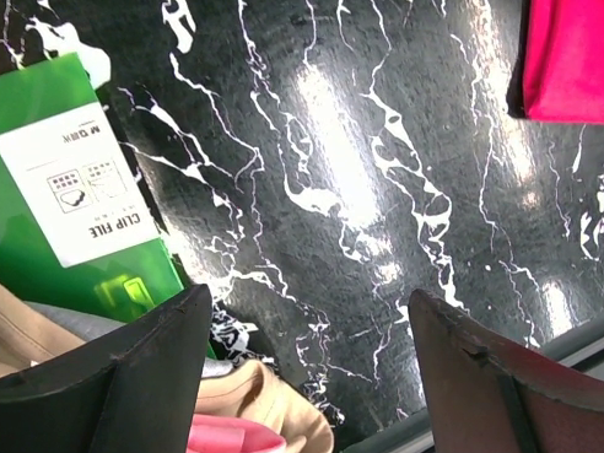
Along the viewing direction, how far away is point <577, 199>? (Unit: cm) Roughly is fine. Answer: About 32 cm.
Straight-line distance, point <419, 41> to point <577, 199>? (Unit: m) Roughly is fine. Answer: About 0.16 m.
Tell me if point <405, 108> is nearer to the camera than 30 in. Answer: Yes.
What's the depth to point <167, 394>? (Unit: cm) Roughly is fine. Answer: About 11 cm.
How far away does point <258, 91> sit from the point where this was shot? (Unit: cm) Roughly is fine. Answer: About 26 cm.
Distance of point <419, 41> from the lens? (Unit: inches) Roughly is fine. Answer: About 10 in.
